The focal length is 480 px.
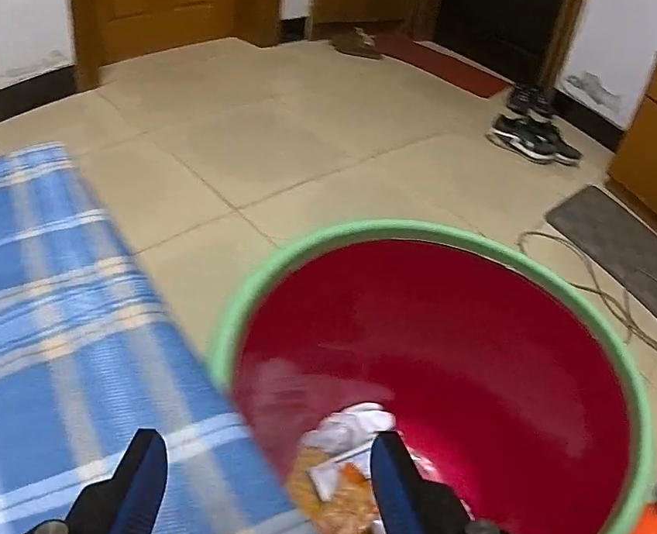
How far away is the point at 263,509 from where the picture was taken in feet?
0.506

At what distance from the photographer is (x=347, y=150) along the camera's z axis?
1446 mm

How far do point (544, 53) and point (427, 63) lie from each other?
24.75 inches

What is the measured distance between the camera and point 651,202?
1.460 metres

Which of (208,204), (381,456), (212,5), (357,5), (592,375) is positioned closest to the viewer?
(381,456)

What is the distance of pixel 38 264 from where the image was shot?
8.57 inches

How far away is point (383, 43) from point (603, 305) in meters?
1.861

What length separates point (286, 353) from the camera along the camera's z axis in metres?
0.318

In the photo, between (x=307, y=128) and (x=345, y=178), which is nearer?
(x=345, y=178)

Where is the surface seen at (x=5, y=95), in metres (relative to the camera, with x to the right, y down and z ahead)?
(-1.124, -0.656, 1.348)

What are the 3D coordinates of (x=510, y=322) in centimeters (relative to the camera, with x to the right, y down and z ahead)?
(13.1, 3.7, 32.2)

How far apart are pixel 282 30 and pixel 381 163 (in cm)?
113.7

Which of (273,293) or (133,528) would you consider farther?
(273,293)

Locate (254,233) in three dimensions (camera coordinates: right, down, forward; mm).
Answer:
(-173, -79, 1113)

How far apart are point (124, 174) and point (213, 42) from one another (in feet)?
3.869

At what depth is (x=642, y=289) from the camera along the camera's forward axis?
122.0 cm

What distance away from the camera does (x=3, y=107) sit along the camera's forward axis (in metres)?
1.367

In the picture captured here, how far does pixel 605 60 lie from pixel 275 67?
4.999 feet

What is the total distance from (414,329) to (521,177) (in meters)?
1.364

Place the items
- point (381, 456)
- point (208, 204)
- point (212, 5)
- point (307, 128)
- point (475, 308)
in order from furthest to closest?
point (212, 5)
point (307, 128)
point (208, 204)
point (475, 308)
point (381, 456)

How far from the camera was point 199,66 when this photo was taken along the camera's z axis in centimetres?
181.2

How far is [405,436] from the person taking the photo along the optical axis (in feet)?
1.438

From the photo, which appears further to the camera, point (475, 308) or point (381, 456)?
point (475, 308)
